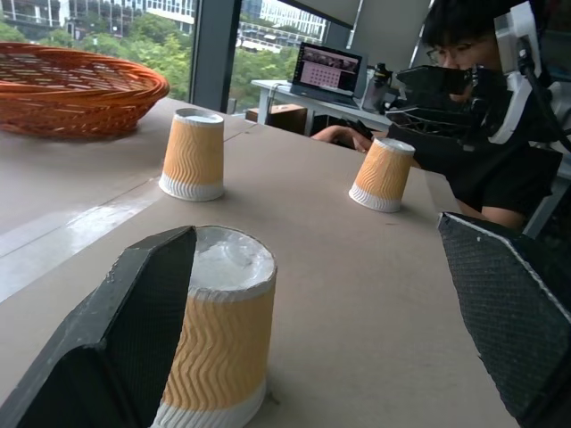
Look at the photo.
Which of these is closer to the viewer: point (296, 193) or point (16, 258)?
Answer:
point (16, 258)
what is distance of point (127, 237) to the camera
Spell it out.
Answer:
eleven inches
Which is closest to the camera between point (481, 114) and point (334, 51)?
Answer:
point (481, 114)
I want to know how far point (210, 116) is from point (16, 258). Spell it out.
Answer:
eight inches
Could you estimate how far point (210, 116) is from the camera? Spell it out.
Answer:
fourteen inches
